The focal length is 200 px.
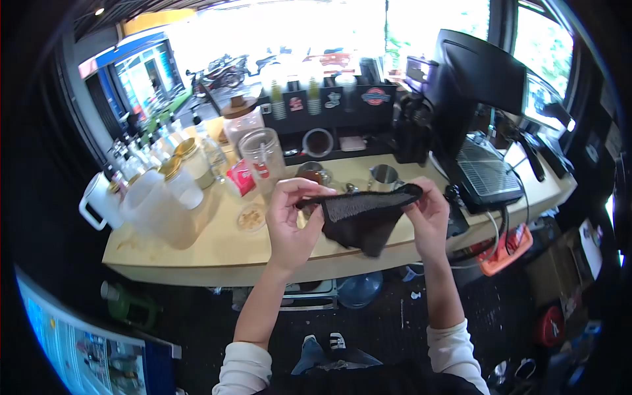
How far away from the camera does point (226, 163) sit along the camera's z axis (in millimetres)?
627

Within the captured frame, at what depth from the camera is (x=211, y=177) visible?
0.62 metres

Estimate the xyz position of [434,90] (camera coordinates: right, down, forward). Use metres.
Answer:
(0.334, -0.329, 0.453)

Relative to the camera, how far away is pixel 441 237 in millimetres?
236

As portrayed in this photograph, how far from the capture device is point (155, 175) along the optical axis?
1.187 ft

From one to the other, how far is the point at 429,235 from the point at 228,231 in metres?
0.49

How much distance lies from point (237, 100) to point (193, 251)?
1.542ft

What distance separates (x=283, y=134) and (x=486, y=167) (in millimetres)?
678

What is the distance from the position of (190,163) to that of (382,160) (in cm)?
63.9

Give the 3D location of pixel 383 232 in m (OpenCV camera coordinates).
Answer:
(0.111, 0.049, 0.338)

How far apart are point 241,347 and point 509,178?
0.86m

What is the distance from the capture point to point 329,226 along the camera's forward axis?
0.40 m

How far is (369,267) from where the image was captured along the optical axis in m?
0.60

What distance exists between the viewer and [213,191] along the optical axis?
2.016 ft

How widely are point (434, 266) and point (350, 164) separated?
1.553ft

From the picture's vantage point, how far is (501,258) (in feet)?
2.75

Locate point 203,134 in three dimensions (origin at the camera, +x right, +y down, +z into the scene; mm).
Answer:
(-344, -204, 502)

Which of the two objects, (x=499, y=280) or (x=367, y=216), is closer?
(x=367, y=216)

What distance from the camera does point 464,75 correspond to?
1.063ft
